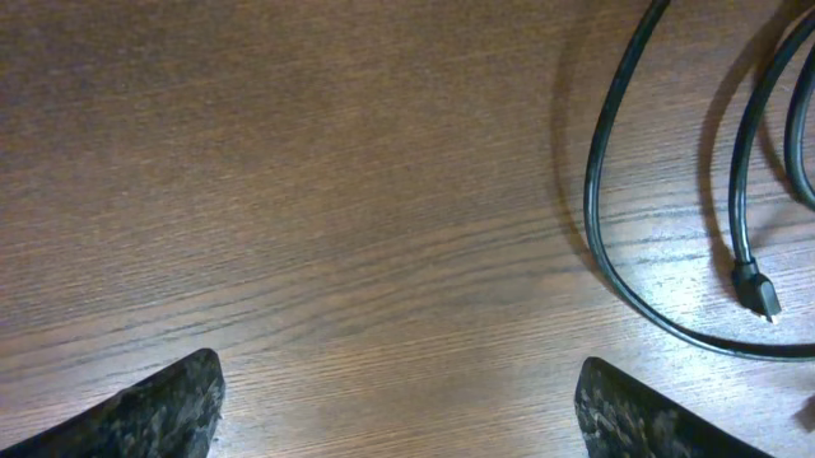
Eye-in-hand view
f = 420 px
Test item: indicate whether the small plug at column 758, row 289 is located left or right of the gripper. right
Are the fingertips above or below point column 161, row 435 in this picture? above
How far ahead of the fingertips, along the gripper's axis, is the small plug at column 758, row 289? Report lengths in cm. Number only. 8.7
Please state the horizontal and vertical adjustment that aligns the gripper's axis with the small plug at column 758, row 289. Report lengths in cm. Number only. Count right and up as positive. 16.2, -3.6
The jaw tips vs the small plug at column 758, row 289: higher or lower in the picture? lower
